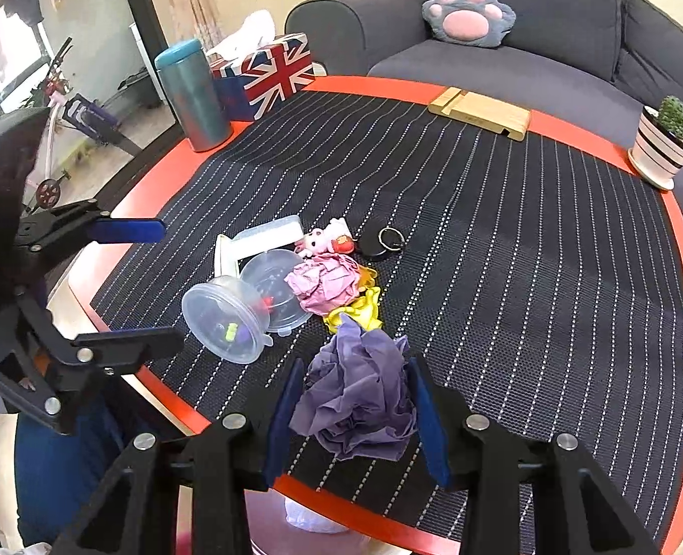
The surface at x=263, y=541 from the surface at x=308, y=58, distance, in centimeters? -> 79.0cm
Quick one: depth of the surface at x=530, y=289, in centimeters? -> 20.0cm
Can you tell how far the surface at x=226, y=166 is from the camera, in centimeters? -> 33.3cm
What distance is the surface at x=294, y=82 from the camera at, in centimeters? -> 43.1cm
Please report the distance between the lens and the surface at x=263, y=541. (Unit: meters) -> 0.340m
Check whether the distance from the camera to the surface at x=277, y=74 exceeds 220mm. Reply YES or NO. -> YES
